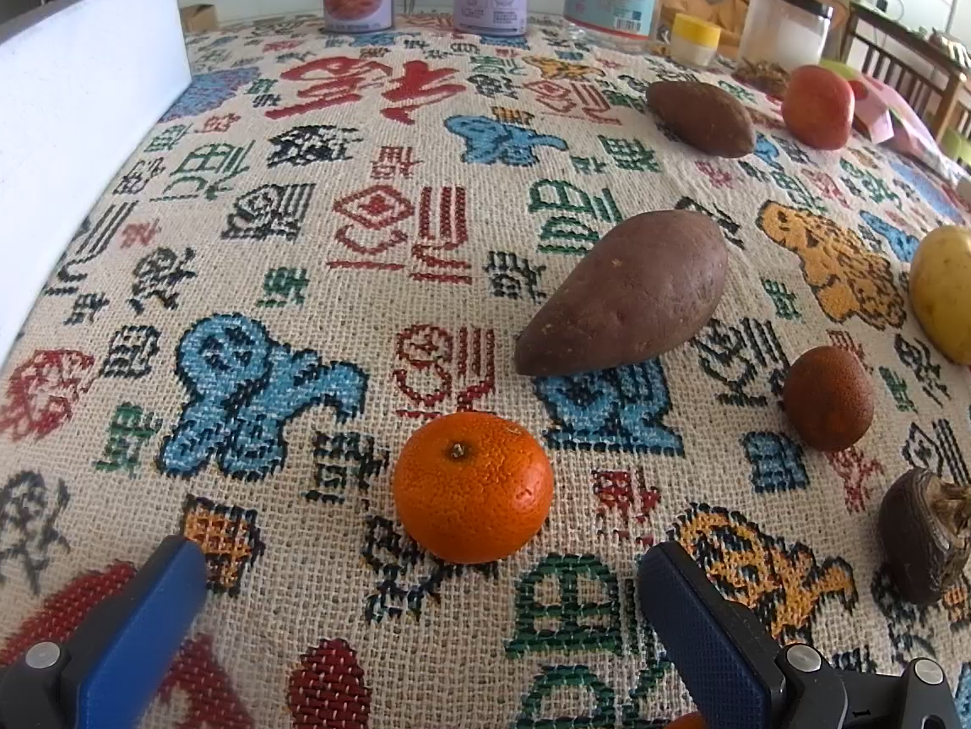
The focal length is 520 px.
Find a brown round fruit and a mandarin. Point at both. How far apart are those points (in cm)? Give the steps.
Brown round fruit: at (830, 398), depth: about 11.3 cm
Mandarin: at (471, 486), depth: about 9.9 cm
Gap across the image: about 10.7 cm
Depth gap = 11.3 - 9.9 = 1.4 cm
Straight-line distance = sqrt(gap across the image^2 + depth gap^2) = sqrt(10.7^2 + 1.4^2) = 10.8 cm
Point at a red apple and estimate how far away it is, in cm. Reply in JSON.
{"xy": [817, 106], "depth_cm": 24.7}
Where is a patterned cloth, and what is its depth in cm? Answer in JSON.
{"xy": [393, 227], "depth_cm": 18.6}
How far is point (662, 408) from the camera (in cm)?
13.8
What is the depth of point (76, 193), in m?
0.190
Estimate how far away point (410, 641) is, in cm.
10.2
